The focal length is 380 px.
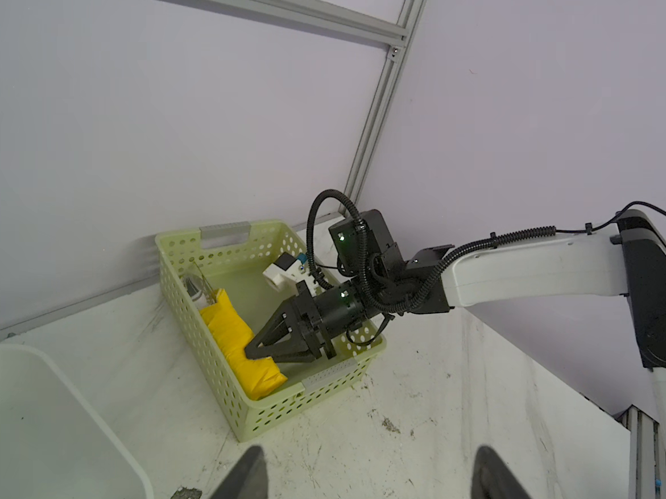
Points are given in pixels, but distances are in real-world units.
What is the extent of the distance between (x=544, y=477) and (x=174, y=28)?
0.729 metres

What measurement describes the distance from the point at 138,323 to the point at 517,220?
66.8 centimetres

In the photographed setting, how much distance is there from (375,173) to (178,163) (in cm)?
47.2

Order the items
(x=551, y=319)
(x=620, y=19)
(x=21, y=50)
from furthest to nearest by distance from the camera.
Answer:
1. (x=551, y=319)
2. (x=620, y=19)
3. (x=21, y=50)

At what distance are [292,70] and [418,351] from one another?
48.0cm

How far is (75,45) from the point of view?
1.348 ft

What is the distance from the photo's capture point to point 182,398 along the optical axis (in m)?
0.480

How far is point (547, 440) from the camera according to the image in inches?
22.44

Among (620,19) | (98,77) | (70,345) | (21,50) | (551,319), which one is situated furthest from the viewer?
(551,319)

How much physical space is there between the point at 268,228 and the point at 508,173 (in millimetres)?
464

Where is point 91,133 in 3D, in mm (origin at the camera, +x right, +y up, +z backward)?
(-270, 123, -467)

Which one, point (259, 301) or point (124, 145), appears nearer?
point (124, 145)

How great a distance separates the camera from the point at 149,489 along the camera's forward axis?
1.114ft

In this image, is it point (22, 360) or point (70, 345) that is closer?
point (22, 360)

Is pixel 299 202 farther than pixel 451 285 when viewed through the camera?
Yes

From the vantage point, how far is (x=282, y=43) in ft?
1.914

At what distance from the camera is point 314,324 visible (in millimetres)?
459

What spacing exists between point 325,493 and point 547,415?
16.12 inches

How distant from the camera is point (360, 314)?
0.490 metres

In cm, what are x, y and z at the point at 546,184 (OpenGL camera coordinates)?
(40.0, 11.4, -67.8)

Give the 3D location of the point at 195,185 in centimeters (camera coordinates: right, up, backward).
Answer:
(-20.5, 9.1, -61.1)

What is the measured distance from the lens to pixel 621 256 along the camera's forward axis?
0.308 m

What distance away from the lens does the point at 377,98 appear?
0.833 metres
